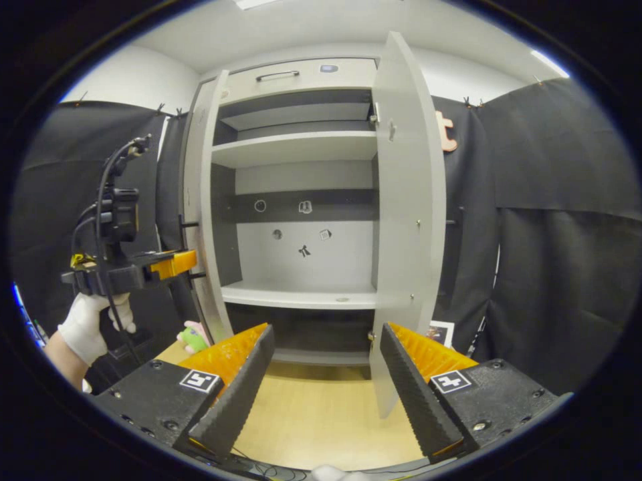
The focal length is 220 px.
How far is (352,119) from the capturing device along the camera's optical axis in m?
0.636

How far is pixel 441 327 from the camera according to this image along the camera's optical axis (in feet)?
2.220

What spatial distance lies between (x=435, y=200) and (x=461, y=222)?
3.014 feet

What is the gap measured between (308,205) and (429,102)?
618mm

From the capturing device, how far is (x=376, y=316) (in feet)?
1.591

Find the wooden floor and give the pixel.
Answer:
(309, 415)

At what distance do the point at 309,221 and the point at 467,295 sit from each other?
0.951 meters

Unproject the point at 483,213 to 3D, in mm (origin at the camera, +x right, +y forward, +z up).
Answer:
(826, 860, 164)

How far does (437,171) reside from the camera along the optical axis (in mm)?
172

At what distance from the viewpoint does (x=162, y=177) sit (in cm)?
87.8

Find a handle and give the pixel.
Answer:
(277,75)

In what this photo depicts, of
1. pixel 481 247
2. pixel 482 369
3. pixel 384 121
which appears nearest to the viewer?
pixel 482 369

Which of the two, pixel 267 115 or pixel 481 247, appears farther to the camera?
pixel 481 247

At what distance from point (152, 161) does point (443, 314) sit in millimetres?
1805

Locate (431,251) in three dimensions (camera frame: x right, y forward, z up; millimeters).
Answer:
(107, 187, -12)

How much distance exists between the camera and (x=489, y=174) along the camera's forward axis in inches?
32.26

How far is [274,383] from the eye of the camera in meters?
0.600

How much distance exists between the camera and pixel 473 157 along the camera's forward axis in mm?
828

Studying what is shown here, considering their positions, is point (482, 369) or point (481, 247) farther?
point (481, 247)
